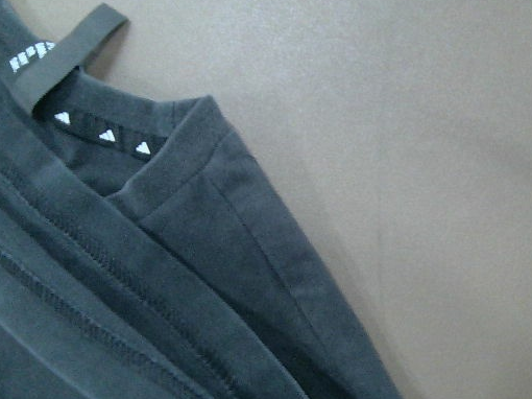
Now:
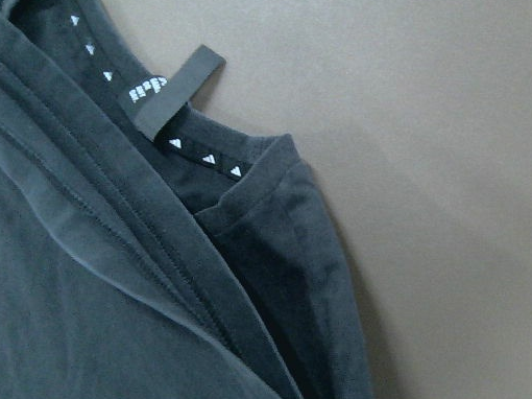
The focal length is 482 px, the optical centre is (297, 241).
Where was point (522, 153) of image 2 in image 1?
out of view
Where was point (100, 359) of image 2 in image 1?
out of view
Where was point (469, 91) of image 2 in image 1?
out of view
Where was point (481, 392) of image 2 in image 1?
out of view
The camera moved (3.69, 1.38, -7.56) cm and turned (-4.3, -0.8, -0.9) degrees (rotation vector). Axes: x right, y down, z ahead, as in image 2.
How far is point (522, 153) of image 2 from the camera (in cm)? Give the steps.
Match in image 1: out of view, so can't triangulate
Estimated depth ≈ 21.3 cm
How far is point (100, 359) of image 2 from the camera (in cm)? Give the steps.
Match in image 1: out of view, so can't triangulate
Estimated depth ≈ 23.1 cm
